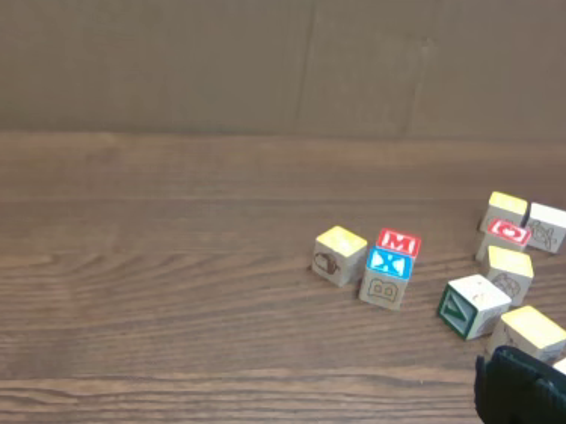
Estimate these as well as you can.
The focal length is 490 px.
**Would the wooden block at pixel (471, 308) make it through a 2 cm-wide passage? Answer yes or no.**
No

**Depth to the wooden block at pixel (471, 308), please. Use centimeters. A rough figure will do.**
About 33 cm

